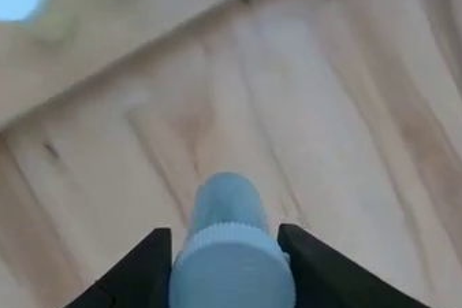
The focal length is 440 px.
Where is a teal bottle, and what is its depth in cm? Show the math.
Location: (227, 266)
Opposite edges: (174, 263), (289, 263)
Size in the image = 289 - 174 = 115 px
Actual size ≈ 2.2 cm
Depth = focal length · actual size / size in the image = 440 · 2.2 / 115 = 8.4 cm
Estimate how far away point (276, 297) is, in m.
0.085
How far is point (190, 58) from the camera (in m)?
0.282
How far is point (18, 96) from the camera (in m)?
0.240
